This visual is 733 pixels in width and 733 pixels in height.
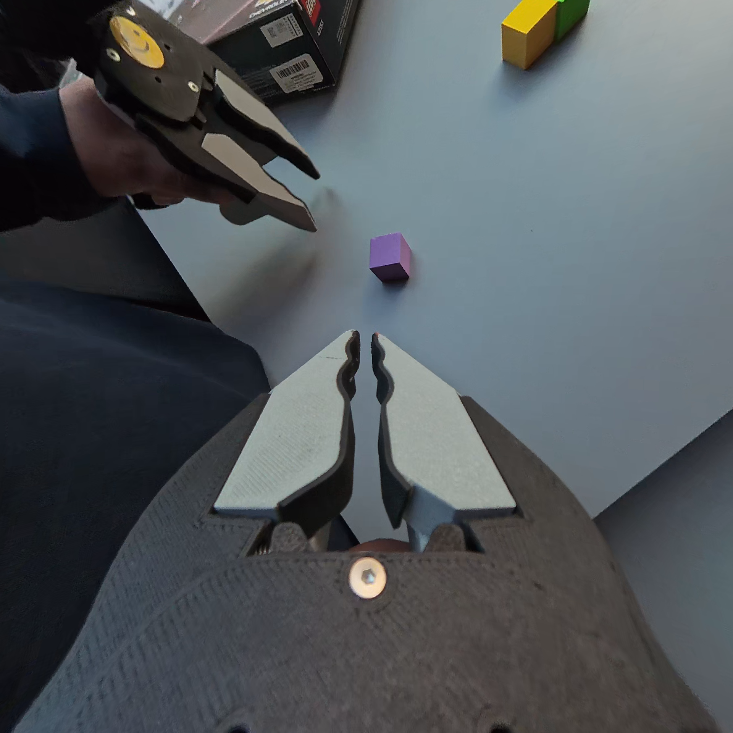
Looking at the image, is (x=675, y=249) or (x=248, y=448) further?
(x=675, y=249)

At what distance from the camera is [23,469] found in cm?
13.5

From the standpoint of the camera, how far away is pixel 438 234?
0.244 meters

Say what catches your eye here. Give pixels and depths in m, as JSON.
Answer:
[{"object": "green block", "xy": [571, 16], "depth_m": 0.217}, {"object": "purple cube", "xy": [388, 257], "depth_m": 0.230}, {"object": "black cardboard box", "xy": [285, 47], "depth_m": 0.287}, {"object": "yellow block", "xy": [523, 36], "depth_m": 0.215}]

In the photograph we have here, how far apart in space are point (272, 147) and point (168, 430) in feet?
0.778

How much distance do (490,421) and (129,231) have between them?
27.24 inches

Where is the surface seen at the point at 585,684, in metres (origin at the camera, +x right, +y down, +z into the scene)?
(0.028, 0.041, 0.040)

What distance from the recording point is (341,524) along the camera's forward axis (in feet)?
0.788

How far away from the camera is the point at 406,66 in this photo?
0.285m

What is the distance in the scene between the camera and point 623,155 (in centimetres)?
19.8

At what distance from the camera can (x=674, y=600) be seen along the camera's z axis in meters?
0.200

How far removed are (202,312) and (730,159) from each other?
65.4 cm

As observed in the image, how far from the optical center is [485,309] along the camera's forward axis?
0.718 feet

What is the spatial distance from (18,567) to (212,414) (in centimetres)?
10.5

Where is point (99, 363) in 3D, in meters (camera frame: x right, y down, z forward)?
(-0.158, -0.002, 0.182)

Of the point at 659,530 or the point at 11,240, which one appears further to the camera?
the point at 11,240

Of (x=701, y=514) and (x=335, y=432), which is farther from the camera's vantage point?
(x=701, y=514)

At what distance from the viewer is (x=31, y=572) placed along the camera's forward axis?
0.409 ft
